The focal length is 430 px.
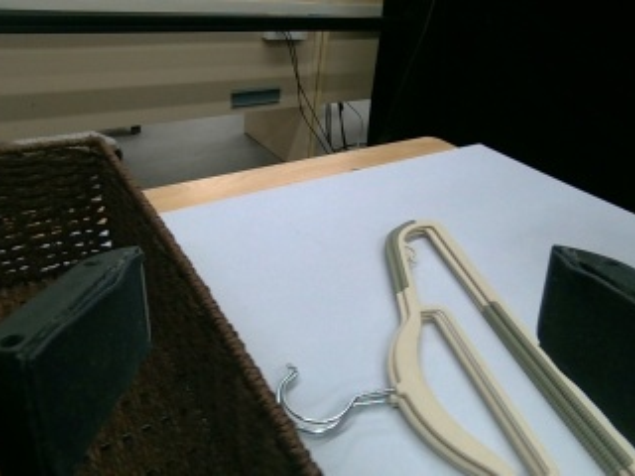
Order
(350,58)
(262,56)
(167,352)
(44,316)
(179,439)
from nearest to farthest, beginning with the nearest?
(44,316) → (179,439) → (167,352) → (262,56) → (350,58)

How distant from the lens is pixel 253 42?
59.82 inches

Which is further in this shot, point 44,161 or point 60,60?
point 60,60

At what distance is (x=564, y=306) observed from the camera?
3.44 inches

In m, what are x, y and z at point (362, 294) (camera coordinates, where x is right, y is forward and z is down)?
(0.040, 0.395, 0.051)

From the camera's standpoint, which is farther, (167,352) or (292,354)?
(292,354)

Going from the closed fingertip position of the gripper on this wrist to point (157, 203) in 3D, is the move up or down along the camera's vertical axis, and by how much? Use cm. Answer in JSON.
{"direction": "up", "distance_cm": 5.0}

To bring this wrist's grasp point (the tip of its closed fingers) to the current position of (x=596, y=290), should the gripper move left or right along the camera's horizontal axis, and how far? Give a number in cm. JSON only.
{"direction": "right", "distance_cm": 4.6}

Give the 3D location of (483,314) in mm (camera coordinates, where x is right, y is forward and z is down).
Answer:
(148, 392, 68)

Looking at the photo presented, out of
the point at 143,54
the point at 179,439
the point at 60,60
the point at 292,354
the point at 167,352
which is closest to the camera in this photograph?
the point at 179,439

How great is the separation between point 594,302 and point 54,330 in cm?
9.1

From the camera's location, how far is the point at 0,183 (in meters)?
0.306

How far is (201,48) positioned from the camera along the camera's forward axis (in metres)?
1.422

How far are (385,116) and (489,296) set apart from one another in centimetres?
135.5

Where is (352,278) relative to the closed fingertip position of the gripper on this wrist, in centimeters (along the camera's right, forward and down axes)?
(2.8, 30.0, 3.1)

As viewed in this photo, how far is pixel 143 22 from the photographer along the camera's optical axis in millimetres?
982

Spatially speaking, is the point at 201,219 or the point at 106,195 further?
the point at 201,219

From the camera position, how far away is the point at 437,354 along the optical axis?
347 mm

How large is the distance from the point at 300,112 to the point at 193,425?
1699 mm

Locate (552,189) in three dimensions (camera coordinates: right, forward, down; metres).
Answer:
(0.340, 0.638, -0.071)

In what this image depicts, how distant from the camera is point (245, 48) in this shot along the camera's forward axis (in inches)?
59.51

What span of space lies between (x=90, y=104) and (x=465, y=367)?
4.518ft

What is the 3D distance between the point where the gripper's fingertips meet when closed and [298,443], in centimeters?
6.9

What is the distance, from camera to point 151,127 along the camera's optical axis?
7.193ft

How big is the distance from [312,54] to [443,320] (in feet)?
4.994

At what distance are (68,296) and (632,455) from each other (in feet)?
1.115

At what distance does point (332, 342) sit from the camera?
34.4 centimetres
